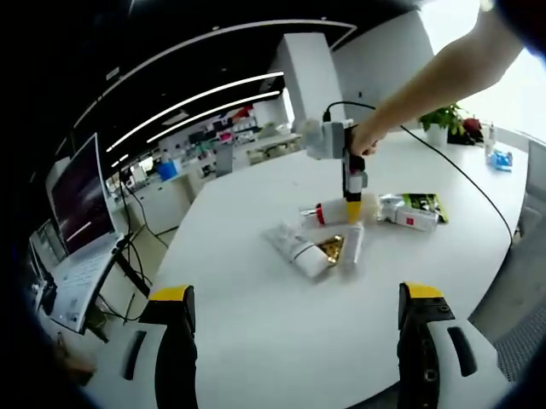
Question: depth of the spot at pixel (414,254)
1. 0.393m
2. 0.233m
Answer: 2. 0.233m

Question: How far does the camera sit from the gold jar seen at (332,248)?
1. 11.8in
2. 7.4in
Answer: 1. 11.8in

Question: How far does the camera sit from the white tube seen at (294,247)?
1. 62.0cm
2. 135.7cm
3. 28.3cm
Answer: 3. 28.3cm

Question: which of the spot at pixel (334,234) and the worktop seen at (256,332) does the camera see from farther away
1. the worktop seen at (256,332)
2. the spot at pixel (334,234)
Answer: 2. the spot at pixel (334,234)

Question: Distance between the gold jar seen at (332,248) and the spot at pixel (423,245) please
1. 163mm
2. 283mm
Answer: 1. 163mm

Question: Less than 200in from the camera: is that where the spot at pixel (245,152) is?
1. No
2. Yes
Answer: 2. Yes

